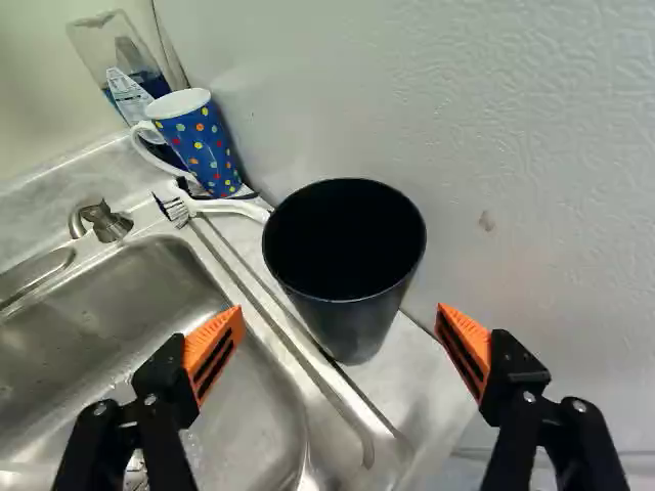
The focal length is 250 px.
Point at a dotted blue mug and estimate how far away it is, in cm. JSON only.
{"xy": [185, 122], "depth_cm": 31.7}
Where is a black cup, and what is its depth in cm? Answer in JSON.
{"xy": [312, 244], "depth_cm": 18.5}
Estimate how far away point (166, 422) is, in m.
0.095
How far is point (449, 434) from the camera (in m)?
0.213
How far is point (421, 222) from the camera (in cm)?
13.3
